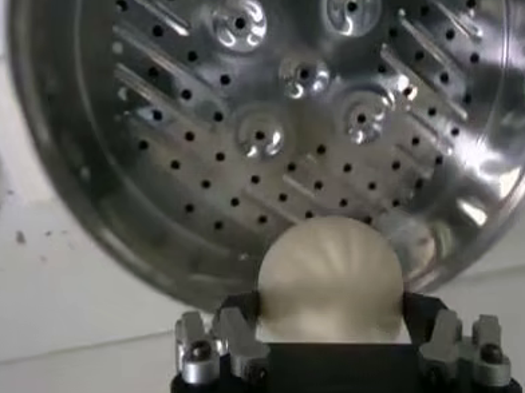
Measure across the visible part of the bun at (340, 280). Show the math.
Actual size ≈ 7.7 cm
Edge pixels: (257, 280), (403, 280)
Size in the image = 403 − 257 = 146 px
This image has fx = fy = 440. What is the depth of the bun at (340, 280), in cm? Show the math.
Distance from the camera = focal length × actual size / size in the image = 440 × 7.7 / 146 = 23.2 cm
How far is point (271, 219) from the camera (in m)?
0.334
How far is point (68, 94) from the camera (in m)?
0.261
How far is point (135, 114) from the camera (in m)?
0.293
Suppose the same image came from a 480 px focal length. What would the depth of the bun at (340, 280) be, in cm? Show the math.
Distance from the camera = focal length × actual size / size in the image = 480 × 7.7 / 146 = 25.3 cm
